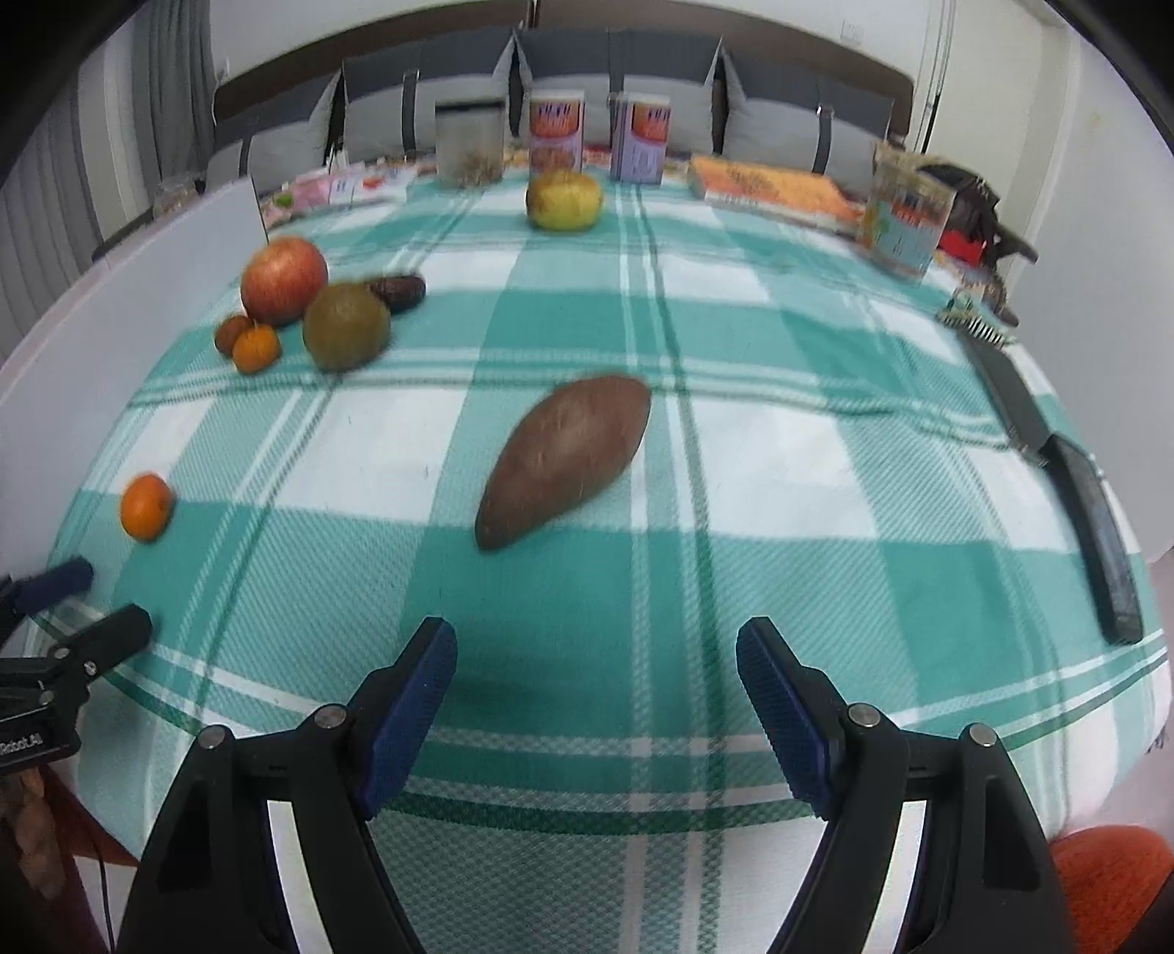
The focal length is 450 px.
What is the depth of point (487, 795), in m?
0.103
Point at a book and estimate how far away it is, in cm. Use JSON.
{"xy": [770, 190], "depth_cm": 41.4}
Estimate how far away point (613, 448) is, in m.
0.147
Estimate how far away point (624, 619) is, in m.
0.138
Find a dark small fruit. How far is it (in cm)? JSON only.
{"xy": [400, 292], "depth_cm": 22.7}
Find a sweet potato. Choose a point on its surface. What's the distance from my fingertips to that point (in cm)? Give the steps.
Where the fingertips would meet: at (597, 629), depth ≈ 12.9 cm
Sweet potato: at (563, 459), depth ≈ 14.0 cm
Forward = object depth - fingertip depth = 14.0 - 12.9 = 1.1 cm
Right of the fingertips ≈ -1.1 cm
Down from the fingertips ≈ -5.1 cm
Distance = √(forward² + right² + down²) = √(1.1² + (-1.1)² + (-5.1)²) = 5.3 cm
